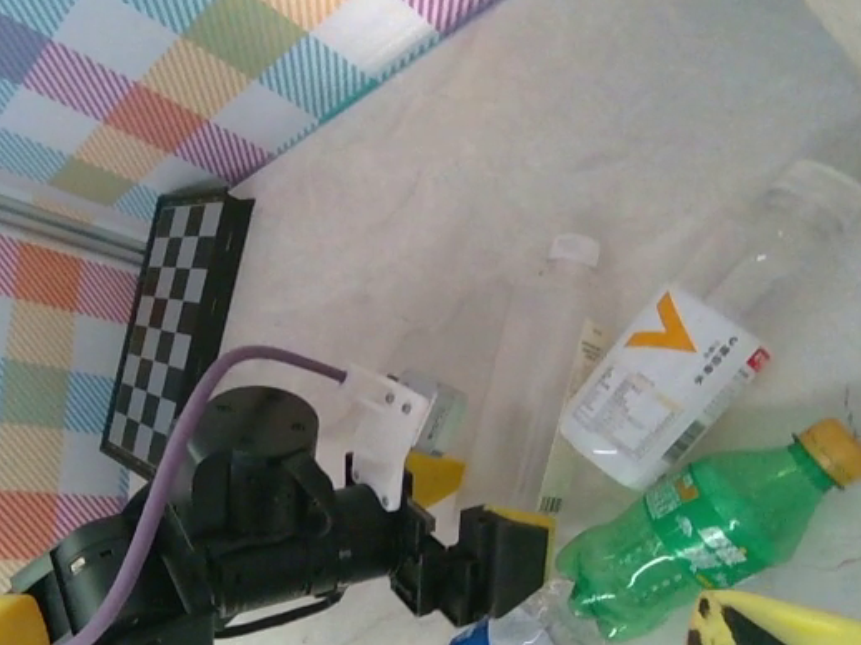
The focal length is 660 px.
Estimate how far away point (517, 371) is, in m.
0.476
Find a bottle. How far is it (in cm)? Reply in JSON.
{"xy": [725, 519], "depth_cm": 30.7}
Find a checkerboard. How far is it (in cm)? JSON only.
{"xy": [186, 280], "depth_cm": 78.5}
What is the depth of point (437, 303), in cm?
54.3
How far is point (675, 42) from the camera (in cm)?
43.1
